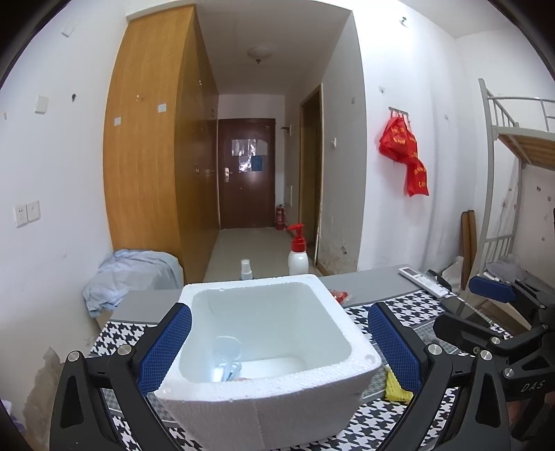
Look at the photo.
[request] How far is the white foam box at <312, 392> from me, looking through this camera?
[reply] 5 in
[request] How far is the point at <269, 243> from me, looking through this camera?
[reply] 125 in
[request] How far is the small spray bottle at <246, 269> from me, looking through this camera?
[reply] 17 in
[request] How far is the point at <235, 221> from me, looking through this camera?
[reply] 153 in
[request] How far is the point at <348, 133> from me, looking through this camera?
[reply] 58 in
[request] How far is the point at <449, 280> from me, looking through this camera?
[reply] 61 in
